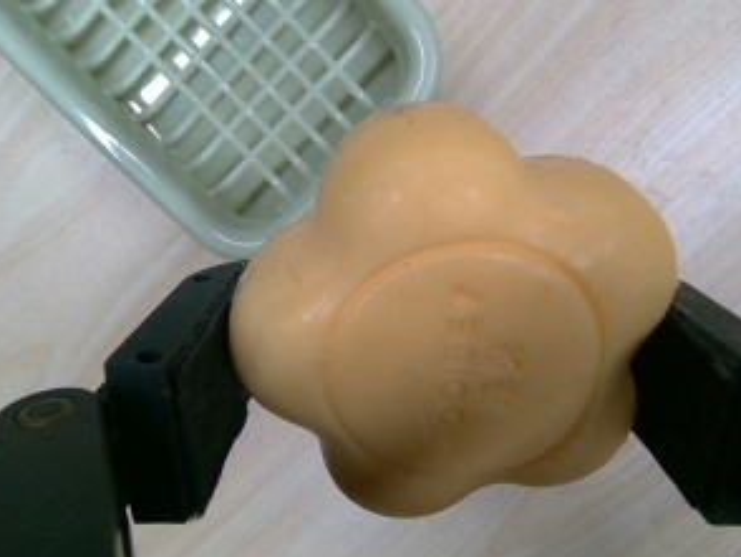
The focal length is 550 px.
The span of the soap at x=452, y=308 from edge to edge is 6.5 centimetres.
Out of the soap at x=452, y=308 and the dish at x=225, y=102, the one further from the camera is the dish.
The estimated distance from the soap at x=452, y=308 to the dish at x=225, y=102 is 13.0 centimetres.
